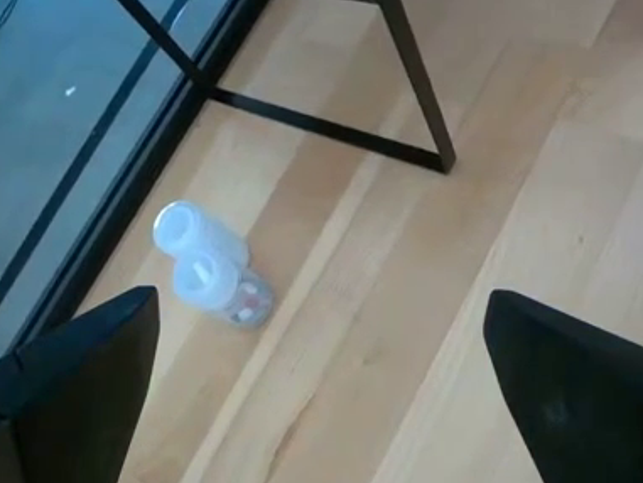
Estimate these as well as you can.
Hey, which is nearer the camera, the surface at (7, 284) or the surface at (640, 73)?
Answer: The surface at (640, 73).
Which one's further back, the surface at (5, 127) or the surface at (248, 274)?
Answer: The surface at (5, 127).
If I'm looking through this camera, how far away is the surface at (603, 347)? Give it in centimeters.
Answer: About 8.0 centimeters.
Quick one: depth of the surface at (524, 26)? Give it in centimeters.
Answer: About 34.0 centimeters.
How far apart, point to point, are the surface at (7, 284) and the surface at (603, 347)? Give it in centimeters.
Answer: About 193.3 centimeters.
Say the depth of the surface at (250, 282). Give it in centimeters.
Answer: About 32.2 centimeters.
